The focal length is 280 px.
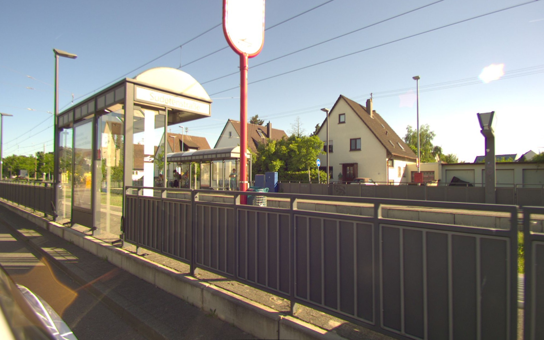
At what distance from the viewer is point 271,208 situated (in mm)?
13338

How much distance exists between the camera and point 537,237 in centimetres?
631

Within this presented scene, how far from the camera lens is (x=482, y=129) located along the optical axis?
9.22m

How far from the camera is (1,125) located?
1590 cm

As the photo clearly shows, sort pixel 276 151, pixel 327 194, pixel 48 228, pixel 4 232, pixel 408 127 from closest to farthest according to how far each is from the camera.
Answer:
pixel 48 228 → pixel 4 232 → pixel 327 194 → pixel 276 151 → pixel 408 127

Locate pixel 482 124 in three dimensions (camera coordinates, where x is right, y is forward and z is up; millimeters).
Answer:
(6922, 9127, 1393)

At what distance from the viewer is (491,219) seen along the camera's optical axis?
814 centimetres

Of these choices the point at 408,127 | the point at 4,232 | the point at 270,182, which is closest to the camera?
the point at 4,232

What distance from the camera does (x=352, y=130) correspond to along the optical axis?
29.2m

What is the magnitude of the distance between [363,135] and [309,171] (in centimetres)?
691

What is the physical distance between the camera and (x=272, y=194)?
16.8m

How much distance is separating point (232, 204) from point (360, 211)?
7.20 m

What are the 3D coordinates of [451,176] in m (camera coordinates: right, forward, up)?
(17.38, 26.75, -0.72)

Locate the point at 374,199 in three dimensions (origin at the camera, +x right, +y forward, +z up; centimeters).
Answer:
(499, 1325, -136)

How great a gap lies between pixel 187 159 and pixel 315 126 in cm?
4781

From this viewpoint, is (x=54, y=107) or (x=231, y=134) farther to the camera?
(x=231, y=134)

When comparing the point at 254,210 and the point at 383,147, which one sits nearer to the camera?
the point at 254,210

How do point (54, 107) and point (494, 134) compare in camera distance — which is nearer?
point (54, 107)

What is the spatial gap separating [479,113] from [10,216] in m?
16.0

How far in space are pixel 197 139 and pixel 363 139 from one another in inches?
1558

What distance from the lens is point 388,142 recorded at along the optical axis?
29496 mm

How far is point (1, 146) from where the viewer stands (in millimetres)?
15927

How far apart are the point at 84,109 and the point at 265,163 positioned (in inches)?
908
